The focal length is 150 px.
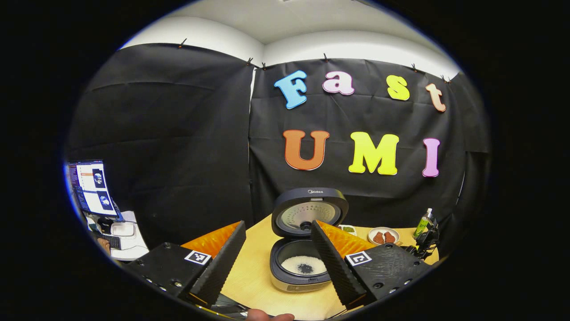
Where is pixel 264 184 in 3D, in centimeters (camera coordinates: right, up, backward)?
(-16.8, -21.0, -115.4)

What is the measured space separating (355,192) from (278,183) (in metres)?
0.587

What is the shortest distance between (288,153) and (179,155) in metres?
0.761

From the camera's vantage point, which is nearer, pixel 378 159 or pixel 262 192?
pixel 378 159

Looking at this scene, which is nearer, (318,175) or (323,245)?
(323,245)

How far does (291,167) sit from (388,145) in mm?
729

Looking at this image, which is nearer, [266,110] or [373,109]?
[373,109]

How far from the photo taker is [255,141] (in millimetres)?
1140

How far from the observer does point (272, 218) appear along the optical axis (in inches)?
15.33

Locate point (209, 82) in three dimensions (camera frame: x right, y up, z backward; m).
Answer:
(-0.524, 0.631, -0.737)

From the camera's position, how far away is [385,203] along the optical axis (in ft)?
2.455

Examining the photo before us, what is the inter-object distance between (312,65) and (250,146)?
3.138 feet

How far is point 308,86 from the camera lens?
0.945 meters

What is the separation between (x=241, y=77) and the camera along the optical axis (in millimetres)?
966

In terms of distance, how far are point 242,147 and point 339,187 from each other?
800mm

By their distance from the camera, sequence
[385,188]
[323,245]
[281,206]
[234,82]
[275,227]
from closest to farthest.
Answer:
1. [323,245]
2. [281,206]
3. [275,227]
4. [385,188]
5. [234,82]

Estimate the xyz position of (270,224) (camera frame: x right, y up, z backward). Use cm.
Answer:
(-8.1, -40.5, -75.2)

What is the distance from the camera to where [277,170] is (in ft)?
3.599

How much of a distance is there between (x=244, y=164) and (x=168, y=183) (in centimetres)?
62.3

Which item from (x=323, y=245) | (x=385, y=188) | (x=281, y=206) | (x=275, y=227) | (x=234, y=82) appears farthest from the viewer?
(x=234, y=82)

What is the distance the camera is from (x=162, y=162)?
59.1 centimetres

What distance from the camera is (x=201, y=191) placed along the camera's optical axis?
0.823m

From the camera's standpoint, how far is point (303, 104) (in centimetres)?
98.4
